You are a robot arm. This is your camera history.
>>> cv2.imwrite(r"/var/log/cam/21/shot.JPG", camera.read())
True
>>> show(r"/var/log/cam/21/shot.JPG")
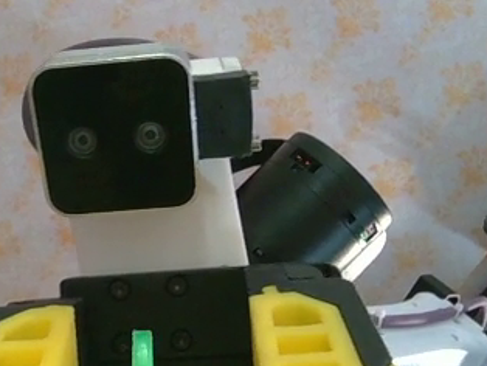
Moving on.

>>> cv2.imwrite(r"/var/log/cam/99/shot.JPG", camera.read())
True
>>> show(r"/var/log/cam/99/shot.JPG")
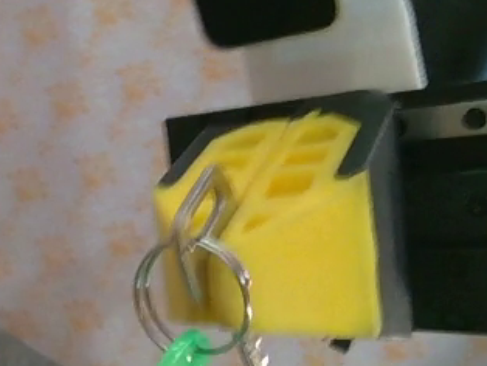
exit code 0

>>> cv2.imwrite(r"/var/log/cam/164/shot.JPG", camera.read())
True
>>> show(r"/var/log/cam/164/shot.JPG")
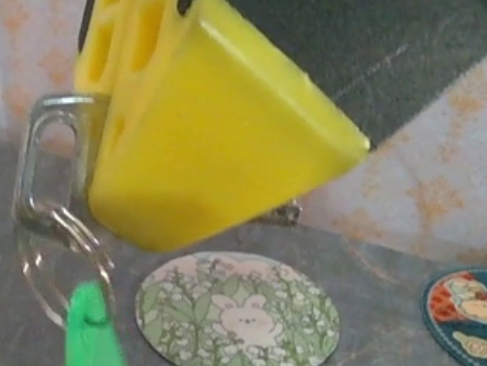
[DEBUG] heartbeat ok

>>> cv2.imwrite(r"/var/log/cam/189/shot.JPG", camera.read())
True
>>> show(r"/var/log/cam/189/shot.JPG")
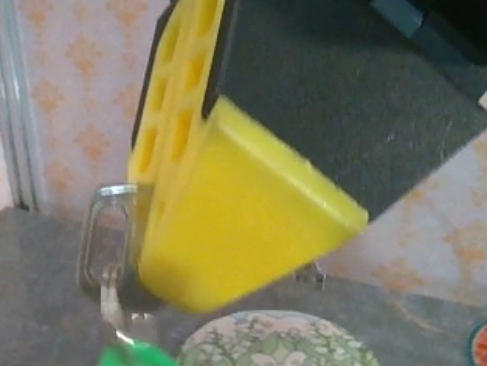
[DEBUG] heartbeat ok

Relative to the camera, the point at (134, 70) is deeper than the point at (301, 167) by 69 cm.
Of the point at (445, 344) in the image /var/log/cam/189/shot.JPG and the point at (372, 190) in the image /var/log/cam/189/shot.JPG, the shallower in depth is the point at (372, 190) in the image /var/log/cam/189/shot.JPG.
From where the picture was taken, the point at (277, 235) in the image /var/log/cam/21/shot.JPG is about 25 cm away.
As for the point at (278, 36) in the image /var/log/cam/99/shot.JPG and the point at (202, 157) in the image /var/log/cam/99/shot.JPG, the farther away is the point at (278, 36) in the image /var/log/cam/99/shot.JPG.
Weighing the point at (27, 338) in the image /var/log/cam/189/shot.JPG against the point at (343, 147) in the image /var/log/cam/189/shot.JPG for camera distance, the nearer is the point at (343, 147) in the image /var/log/cam/189/shot.JPG.
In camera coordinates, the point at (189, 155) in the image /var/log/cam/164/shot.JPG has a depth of 9 cm.
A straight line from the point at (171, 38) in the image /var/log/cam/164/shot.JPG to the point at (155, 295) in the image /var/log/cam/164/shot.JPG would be 49 cm long.
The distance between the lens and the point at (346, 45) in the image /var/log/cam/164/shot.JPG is 9 cm.
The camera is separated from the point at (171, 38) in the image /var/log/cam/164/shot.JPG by 8 cm.
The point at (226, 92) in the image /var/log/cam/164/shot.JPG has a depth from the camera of 8 cm.
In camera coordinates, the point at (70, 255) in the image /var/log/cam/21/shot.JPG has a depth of 72 cm.
